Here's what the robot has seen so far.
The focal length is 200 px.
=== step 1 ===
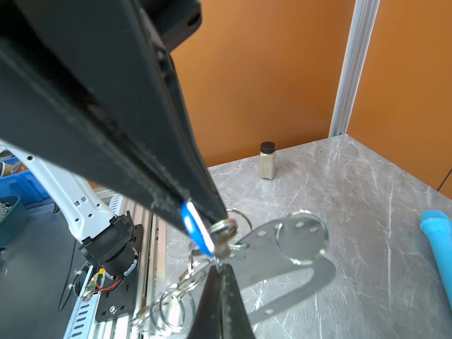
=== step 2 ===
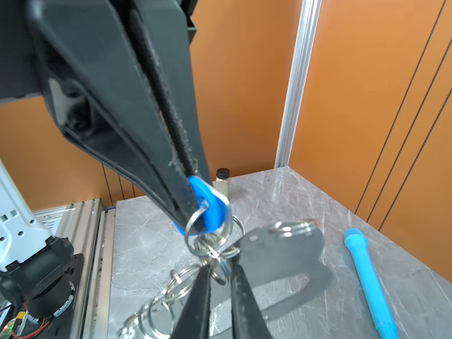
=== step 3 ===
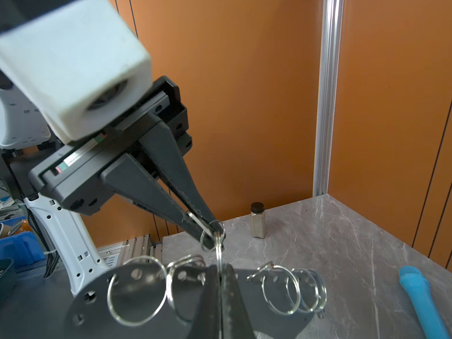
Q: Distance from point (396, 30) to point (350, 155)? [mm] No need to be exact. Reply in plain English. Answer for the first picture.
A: The real-world distance between point (350, 155) and point (396, 30) is approximately 338 mm.
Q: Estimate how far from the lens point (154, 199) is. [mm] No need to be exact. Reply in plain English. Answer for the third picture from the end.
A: Relative to the camera, point (154, 199) sits at a depth of 61 mm.
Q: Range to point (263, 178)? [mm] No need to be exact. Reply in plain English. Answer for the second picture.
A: The z-distance from the camera to point (263, 178) is 801 mm.
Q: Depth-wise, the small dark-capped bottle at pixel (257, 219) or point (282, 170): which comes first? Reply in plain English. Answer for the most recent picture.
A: Of the small dark-capped bottle at pixel (257, 219) and point (282, 170), the camera is closer to the small dark-capped bottle at pixel (257, 219).
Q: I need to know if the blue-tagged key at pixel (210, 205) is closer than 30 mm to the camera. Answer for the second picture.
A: No.
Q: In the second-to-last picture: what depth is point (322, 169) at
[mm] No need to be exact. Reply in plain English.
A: Point (322, 169) lies at roughly 733 mm from the camera.
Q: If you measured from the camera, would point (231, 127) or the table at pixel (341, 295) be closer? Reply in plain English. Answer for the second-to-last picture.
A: In the depth comparison of point (231, 127) and the table at pixel (341, 295), the closer one is the table at pixel (341, 295).
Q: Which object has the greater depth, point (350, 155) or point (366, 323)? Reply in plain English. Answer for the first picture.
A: Of point (350, 155) and point (366, 323), the more remote from the camera is point (350, 155).
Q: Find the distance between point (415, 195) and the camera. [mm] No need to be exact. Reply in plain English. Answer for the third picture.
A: The distance from the camera to point (415, 195) comes out to 547 mm.
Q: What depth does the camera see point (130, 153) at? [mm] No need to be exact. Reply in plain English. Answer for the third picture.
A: The distance from the camera to point (130, 153) is 119 mm.
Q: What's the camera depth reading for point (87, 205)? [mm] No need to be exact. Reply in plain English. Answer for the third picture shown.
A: The estimated depth of point (87, 205) from the camera is 127 mm.
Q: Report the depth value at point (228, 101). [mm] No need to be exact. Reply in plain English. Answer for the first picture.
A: The camera sees point (228, 101) at a depth of 630 mm.
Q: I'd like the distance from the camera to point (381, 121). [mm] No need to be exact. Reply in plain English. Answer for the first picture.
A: The distance from the camera to point (381, 121) is 625 mm.
